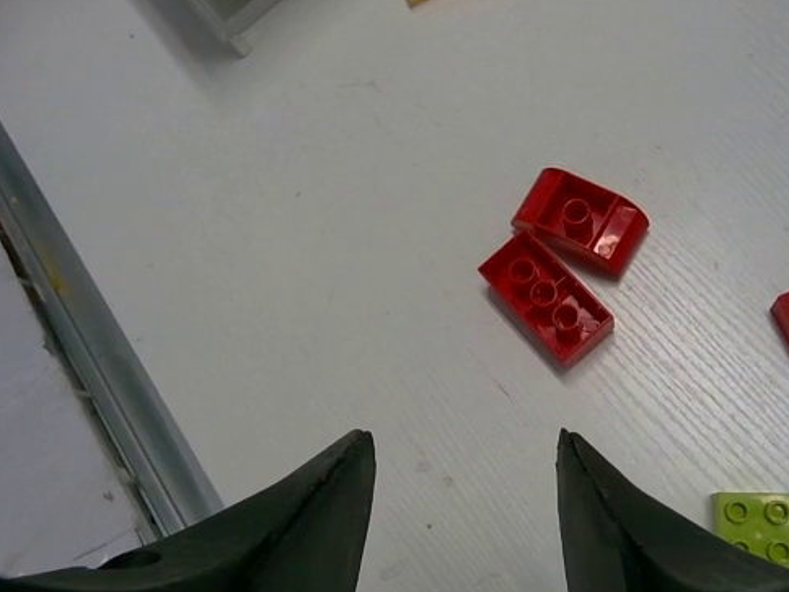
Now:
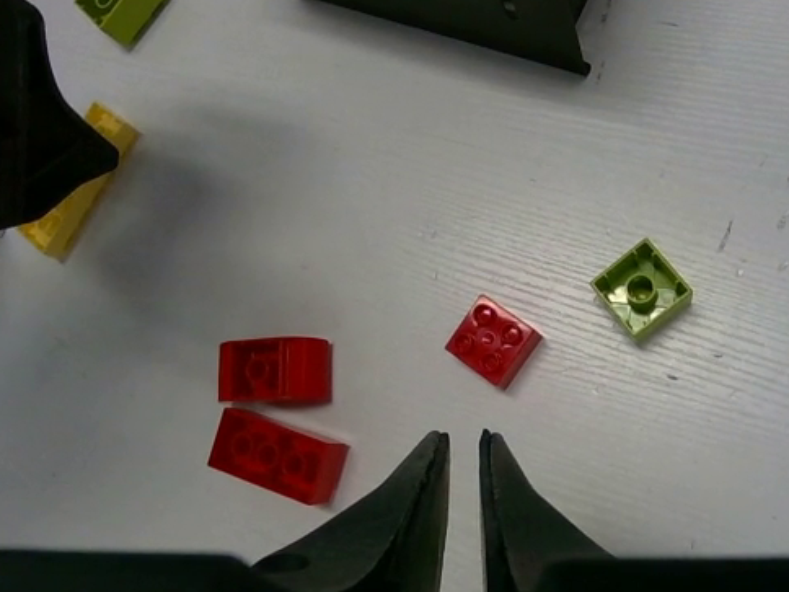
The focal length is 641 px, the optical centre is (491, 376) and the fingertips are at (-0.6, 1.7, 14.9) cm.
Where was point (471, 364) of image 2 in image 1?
out of view
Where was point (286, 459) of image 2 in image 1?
[560, 305]
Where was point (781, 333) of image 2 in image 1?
out of view
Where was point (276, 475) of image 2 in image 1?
[543, 315]
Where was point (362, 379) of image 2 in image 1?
[662, 277]
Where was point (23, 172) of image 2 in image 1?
out of view
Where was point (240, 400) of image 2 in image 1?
[542, 229]
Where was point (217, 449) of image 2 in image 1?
[495, 260]
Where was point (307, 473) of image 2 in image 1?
[574, 329]
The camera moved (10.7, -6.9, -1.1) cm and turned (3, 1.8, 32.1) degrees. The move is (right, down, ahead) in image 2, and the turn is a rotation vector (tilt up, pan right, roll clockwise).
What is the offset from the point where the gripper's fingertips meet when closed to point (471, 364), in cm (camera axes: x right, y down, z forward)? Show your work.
In image 1: out of view, so can't triangulate
Depth ≈ 29.8 cm
Right of the camera = (x − centre x) × depth ÷ focal length = (471 − 491) × 29.8 ÷ 641 = -0.9 cm
Down from the camera = (y − centre y) × depth ÷ focal length = (364 − 376) × 29.8 ÷ 641 = -0.6 cm
Offset = (right, down, depth) − fingertips = (-0.9, -0.6, 29.8) − (-0.6, 1.7, 14.9) = (-0.3, -2.3, 14.9) cm
Between the fingers? no
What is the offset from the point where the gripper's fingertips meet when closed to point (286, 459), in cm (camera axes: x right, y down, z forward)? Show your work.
In image 1: (560, 305)
Lens distortion: small
With the camera's turn undone = (560, 305) rotated by (-3, -1.8, -32.1) degrees = (502, 317)
Disparity in x = 502 − 286 = 216 px
Pixels from centre = 502 − 491 = 11 px
Depth = (focal length × move right − pixels from centre × move ahead) ÷ disparity = (641 × 10.7 − 11 × (-1.1)) ÷ 216 = (6858.7 − (-12.1)) ÷ 216 = 6870.8 ÷ 216 = 31.8 cm
Right of the camera = (x − centre x) × depth ÷ focal length = (286 − 491) × 31.8 ÷ 641 = -10.2 cm
Down from the camera = (y − centre y) × depth ÷ focal length = (459 − 376) × 31.8 ÷ 641 = 4.1 cm
Offset = (right, down, depth) − fingertips = (-10.2, 4.1, 31.8) − (-0.6, 1.7, 14.9) = (-9.6, 2.4, 16.9) cm
Between the fingers? no
